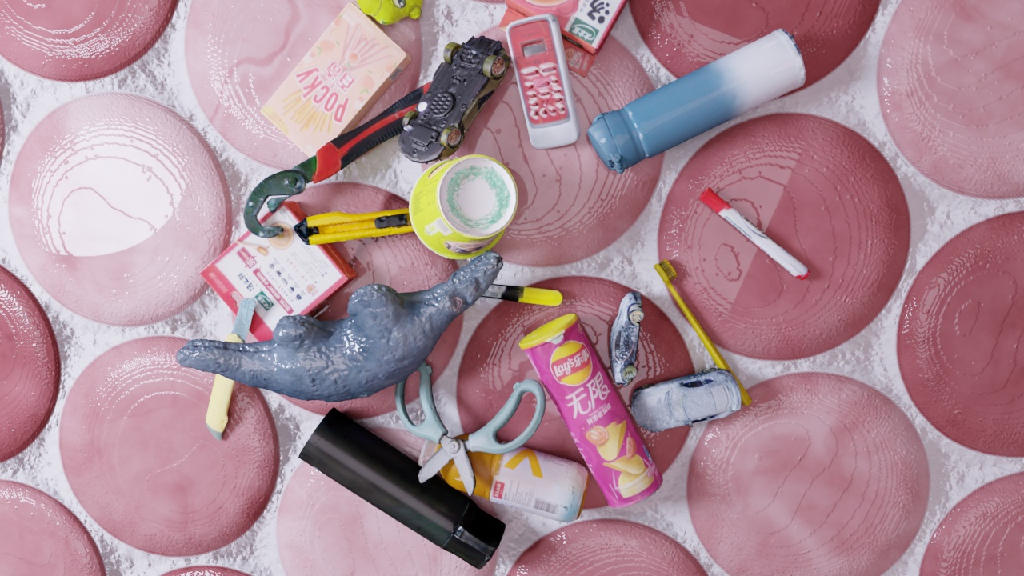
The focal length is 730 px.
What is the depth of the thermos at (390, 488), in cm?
82.9
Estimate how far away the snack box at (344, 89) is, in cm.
80.5
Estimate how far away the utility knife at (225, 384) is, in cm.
83.5
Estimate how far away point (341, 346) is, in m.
0.747
